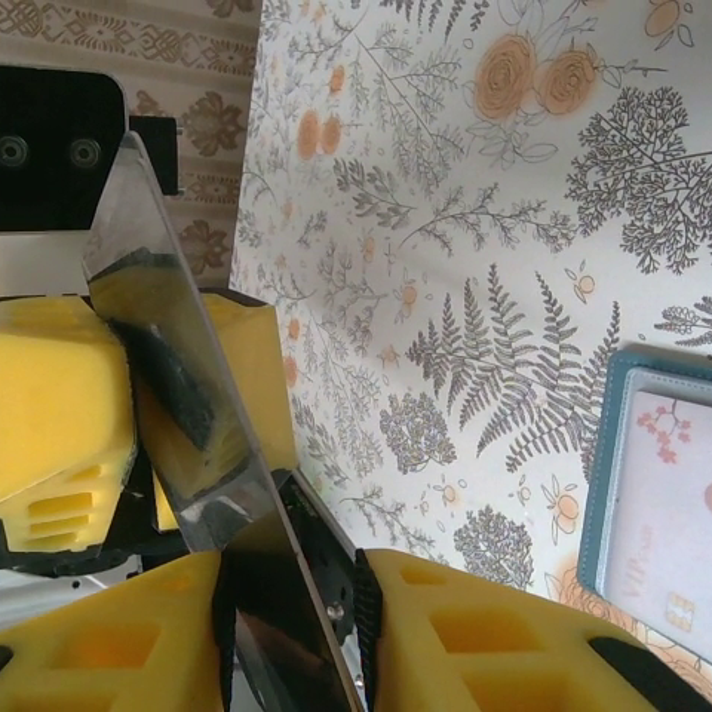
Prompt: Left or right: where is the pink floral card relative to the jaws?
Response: right

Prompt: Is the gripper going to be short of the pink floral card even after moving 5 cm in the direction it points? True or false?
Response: true

